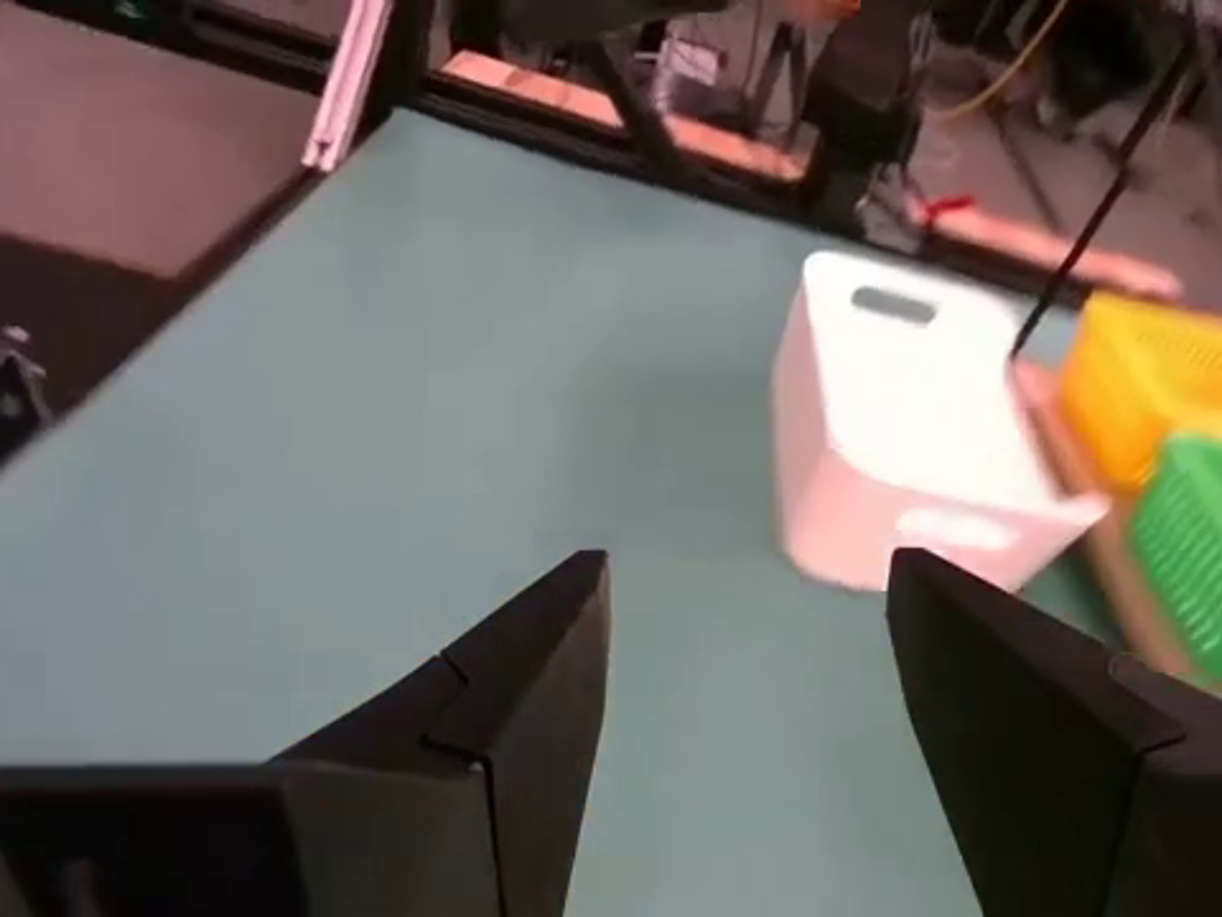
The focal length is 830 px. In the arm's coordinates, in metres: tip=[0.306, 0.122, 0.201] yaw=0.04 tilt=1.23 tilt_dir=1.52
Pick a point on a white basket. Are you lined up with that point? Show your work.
White basket: at (917, 419)
Going straight down, the gripper lands: below the image
Error right in the image: about 0.146 m
Error up in the image: about 0.262 m
Image right, in the arm's axes = (cos(yaw), sin(yaw)) = (cos(0.04), sin(0.04)) = (0.999, 0.040)
Image up, in the arm's axes = (-sin(yaw), cos(yaw)) = (-0.040, 0.999)
Move = error right * image right + error up * image up = 0.146 * (0.999, 0.040) + 0.262 * (-0.040, 0.999) = (0.135, 0.268) m
Target = tip + move = (0.306, 0.122) + (0.135, 0.268) = (0.441, 0.390) m
Length of the move = sqrt(0.135^2 + 0.268^2) = 0.300 m
Lined up (within 0.02 m)? 0.300 >= 0.02, so no
